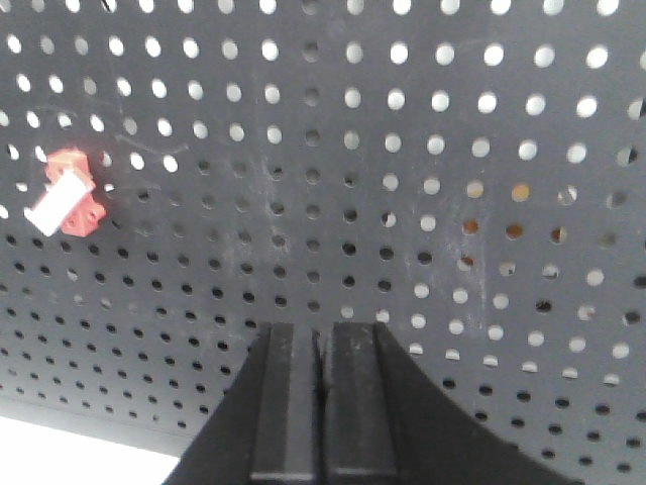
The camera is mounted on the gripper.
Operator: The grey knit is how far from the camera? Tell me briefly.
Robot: I can't spot any grey knit.
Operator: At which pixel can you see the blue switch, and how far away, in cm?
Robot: No blue switch in view, so I can't say.
Operator: What's the depth to the point at [401, 453]? Tell me briefly.
Robot: 7.2 centimeters or so.
Operator: distance camera the red switch
Tell me briefly.
Robot: It's roughly 22.0 centimeters from the lens.
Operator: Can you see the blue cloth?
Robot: No.
